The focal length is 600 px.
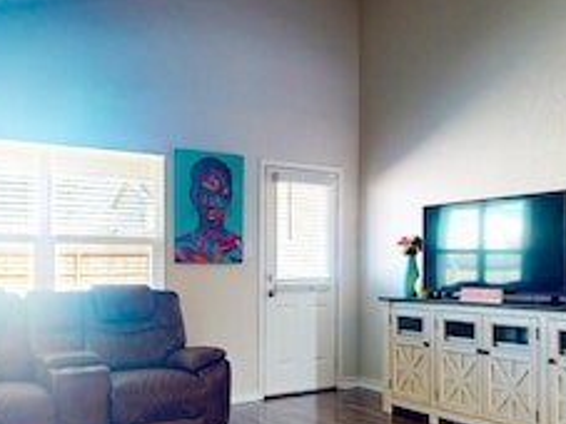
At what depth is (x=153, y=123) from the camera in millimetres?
4676

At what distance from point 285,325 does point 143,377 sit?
1.96 metres

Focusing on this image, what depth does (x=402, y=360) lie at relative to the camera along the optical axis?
452 cm

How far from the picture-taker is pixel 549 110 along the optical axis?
4.25 m

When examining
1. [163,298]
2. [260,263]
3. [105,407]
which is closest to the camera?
[105,407]

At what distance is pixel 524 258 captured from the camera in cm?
393

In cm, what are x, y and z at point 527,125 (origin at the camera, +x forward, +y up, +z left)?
(437, 57, -167)

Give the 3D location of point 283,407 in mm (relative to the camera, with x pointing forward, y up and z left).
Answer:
(4714, -1576, 14)

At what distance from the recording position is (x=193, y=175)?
4.80 m

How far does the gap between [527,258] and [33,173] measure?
11.1ft

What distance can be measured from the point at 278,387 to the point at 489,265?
2083mm

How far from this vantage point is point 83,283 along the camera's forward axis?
4.38 metres

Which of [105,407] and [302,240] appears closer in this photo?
[105,407]

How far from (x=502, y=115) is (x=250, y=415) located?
9.42 feet

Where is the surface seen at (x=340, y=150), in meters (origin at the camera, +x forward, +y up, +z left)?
(5.70, 0.54, -0.51)

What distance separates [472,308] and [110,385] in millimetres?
2344

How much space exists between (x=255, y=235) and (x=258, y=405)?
1403mm

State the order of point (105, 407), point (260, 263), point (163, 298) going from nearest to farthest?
point (105, 407)
point (163, 298)
point (260, 263)

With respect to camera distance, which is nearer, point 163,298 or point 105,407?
point 105,407

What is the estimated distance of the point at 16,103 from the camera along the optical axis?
4.12 meters

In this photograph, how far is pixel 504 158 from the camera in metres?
4.49

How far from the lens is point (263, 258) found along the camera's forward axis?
202 inches

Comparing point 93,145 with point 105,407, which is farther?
point 93,145
